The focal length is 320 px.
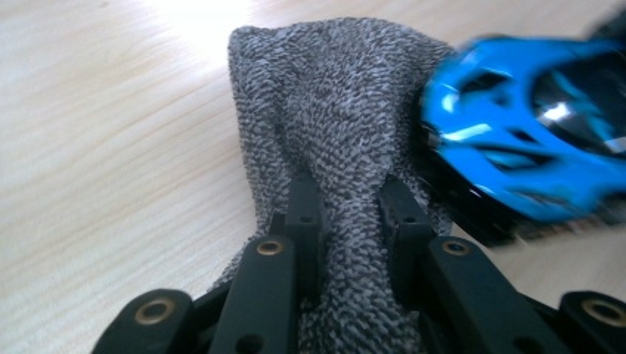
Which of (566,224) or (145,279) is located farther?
(145,279)

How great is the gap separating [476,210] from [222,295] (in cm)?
6.3

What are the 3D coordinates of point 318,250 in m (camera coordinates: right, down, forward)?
(0.001, 0.017, 0.077)

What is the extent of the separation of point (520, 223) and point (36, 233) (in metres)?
0.190

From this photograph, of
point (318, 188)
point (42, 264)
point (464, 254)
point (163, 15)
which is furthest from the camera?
point (163, 15)

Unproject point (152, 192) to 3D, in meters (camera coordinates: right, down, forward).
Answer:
(-0.078, 0.007, 0.155)

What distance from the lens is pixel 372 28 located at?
113 mm

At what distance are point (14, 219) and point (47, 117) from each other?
57 millimetres

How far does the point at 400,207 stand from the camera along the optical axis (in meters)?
0.082

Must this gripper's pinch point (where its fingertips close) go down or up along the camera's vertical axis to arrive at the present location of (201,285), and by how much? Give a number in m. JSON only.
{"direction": "down", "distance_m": 0.040}

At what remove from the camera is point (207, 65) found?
0.193 metres

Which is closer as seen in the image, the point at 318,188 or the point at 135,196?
the point at 318,188

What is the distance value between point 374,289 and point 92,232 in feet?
0.438

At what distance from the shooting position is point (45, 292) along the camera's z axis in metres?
0.133

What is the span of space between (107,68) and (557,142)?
22.0 centimetres

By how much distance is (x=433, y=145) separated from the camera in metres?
0.082

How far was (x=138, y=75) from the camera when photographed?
0.610ft

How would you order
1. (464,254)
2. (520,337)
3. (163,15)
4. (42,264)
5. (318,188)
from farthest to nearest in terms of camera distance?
(163,15) > (42,264) > (318,188) > (464,254) > (520,337)

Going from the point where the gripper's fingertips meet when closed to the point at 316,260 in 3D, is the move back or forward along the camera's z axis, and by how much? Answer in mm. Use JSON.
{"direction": "back", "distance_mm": 37}

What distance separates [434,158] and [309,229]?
3.8 cm

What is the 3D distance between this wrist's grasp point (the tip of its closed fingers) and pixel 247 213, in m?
0.059

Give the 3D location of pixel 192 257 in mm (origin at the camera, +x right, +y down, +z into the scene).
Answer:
(-54, 36, 144)

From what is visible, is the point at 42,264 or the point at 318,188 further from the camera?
the point at 42,264

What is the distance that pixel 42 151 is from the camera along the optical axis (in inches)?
6.31

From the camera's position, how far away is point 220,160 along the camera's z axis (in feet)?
0.544

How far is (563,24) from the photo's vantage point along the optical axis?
0.236 m

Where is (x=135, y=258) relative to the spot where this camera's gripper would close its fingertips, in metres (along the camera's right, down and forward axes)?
(-0.089, 0.029, 0.028)
